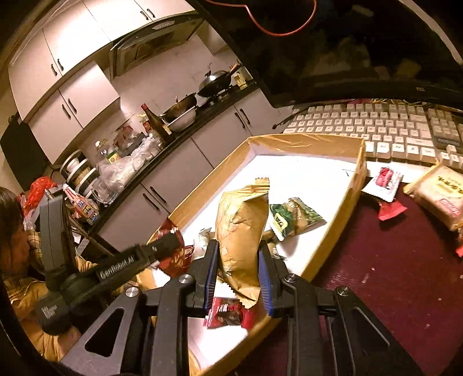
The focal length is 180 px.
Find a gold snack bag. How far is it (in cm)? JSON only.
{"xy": [243, 233], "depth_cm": 10.8}
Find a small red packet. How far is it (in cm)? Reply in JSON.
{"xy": [228, 313], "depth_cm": 14.6}
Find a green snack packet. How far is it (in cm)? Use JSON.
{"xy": [295, 219], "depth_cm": 17.9}
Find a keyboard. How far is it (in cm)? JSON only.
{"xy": [376, 127], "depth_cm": 19.4}
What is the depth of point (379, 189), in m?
0.15
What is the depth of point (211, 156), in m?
1.07
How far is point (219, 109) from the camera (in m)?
1.04
